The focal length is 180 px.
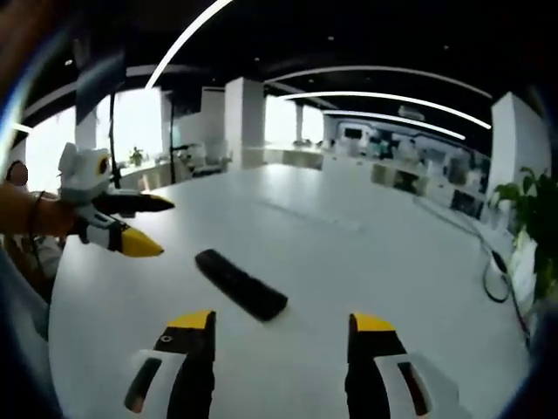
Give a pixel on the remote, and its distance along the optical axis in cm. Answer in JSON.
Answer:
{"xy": [241, 285], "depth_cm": 21.5}

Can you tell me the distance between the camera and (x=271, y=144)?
384.9 centimetres

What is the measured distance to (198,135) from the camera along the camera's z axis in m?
3.268

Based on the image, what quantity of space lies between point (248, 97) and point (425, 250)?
4052 mm

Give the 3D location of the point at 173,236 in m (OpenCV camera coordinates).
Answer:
(-0.216, 0.024, 0.330)

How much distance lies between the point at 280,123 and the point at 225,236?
4561 millimetres

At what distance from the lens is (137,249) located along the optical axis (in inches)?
6.64

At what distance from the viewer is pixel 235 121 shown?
11.051 ft

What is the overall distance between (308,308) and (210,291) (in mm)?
123

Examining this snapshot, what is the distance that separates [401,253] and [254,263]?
27.7cm

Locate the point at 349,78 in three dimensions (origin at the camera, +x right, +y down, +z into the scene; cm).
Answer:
(151.9, -319.6, 287.7)

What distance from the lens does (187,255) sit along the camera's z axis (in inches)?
10.94

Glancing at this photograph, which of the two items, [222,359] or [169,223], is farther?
[169,223]

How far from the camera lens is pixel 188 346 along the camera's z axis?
63 millimetres

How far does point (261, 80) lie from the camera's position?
3203 millimetres

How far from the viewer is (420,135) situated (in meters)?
3.084

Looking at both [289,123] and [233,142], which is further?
[289,123]

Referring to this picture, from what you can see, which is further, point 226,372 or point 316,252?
point 316,252
